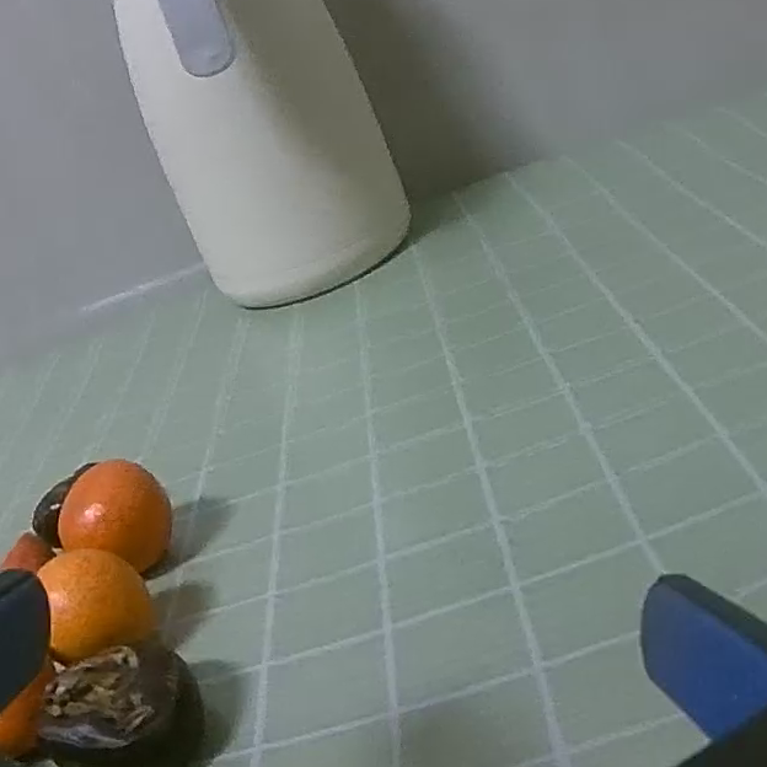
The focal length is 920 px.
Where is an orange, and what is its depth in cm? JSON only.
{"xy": [114, 508], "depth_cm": 30.9}
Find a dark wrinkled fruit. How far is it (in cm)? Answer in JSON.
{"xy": [122, 713], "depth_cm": 21.9}
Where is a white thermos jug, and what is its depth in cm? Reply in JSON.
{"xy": [251, 97], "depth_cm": 48.3}
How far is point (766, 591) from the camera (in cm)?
20.5
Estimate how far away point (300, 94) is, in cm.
49.3
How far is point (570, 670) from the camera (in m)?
0.210
